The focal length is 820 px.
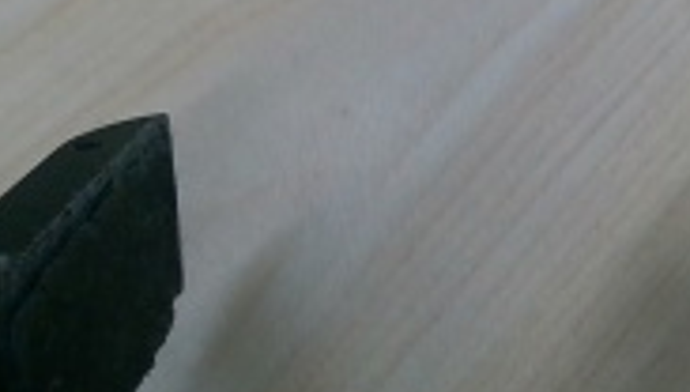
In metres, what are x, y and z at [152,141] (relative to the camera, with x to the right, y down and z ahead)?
(-0.021, -0.006, 0.093)

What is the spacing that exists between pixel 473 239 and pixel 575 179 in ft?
0.058

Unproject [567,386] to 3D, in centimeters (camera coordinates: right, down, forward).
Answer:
(3.0, 2.5, 10.9)

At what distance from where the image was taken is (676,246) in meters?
0.113

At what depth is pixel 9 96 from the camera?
134mm

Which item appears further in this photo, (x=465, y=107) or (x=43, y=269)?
(x=465, y=107)

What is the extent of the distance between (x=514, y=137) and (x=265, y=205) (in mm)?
38

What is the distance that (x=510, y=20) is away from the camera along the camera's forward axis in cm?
12.7

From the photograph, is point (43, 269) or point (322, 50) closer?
point (43, 269)

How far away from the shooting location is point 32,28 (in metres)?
0.138

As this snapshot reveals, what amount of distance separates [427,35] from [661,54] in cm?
3.7

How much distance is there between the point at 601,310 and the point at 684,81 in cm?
3.9

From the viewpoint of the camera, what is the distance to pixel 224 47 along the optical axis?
13.2cm

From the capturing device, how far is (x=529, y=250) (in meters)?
0.115

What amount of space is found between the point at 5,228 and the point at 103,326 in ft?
0.047

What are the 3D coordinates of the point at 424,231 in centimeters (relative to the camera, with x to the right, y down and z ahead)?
(1.2, 0.5, 11.8)

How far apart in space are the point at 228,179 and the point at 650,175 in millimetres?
62

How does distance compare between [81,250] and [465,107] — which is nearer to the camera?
[81,250]

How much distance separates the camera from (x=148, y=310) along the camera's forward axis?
0.308ft

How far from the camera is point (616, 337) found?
0.110m

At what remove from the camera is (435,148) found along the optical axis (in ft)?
0.400
